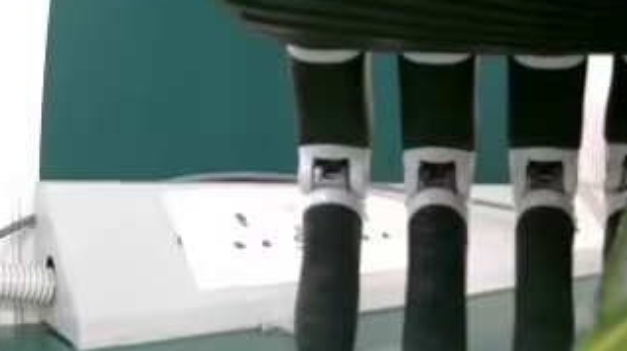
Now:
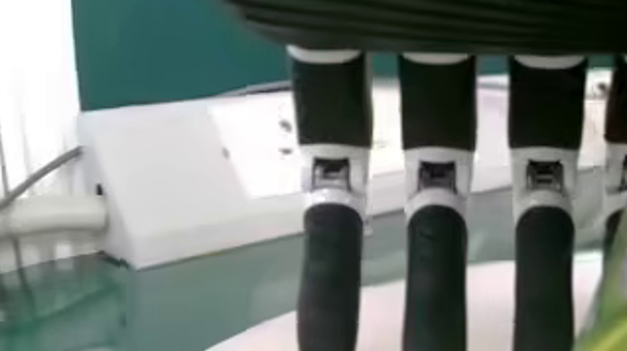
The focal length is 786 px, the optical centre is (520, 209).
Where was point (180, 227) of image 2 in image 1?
[126, 310]
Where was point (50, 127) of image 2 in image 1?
[6, 194]
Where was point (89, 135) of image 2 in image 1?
[45, 204]
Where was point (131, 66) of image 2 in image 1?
[93, 142]
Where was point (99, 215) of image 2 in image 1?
[47, 288]
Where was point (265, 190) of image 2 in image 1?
[216, 282]
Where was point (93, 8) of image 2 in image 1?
[62, 80]
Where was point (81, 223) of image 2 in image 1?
[28, 294]
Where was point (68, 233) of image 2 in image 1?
[13, 302]
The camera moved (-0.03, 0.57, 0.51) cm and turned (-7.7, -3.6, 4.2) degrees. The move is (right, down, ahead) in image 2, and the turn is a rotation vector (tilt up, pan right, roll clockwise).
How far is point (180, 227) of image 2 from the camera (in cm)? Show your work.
Match in image 1: (126, 310)
Lens distortion: too large to triangulate
Depth by eye ~ 40.1 cm
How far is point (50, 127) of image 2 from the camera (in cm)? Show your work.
Match in image 1: (6, 194)
Lens distortion: too large to triangulate
Depth by eye ~ 41.2 cm
